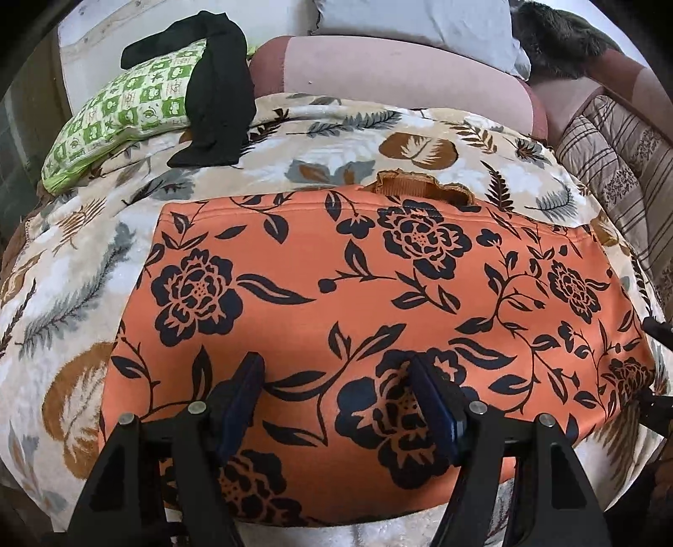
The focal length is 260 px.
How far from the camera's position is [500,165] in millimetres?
356

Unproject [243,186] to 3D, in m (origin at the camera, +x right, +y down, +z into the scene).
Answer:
(-0.108, -0.121, 0.275)

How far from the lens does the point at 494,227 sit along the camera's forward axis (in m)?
0.203

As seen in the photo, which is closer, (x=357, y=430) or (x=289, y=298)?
(x=357, y=430)

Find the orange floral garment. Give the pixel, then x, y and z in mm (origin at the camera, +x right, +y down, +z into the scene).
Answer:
(361, 277), at (17, -8, 166)

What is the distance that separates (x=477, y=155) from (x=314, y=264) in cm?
39.8

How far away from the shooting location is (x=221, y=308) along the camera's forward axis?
14.9cm

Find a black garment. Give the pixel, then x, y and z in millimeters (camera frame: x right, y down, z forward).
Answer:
(219,92), at (-197, -332, 310)

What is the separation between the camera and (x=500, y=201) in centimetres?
29.4

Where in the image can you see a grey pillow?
(420, 21)

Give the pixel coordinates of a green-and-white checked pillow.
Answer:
(122,110)

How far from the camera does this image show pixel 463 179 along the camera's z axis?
0.313m

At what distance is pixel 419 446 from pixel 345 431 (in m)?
0.035

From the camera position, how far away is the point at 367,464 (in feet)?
0.306

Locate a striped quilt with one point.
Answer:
(618, 168)

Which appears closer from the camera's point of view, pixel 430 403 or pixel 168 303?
pixel 430 403

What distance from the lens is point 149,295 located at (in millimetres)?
151

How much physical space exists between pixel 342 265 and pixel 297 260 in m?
0.030

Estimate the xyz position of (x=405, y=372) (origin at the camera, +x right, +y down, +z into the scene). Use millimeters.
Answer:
(36, 42, 124)

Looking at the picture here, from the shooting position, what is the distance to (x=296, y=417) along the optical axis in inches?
4.29

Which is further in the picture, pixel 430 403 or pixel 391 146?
pixel 391 146

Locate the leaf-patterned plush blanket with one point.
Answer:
(75, 269)

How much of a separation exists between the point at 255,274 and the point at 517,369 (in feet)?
0.581
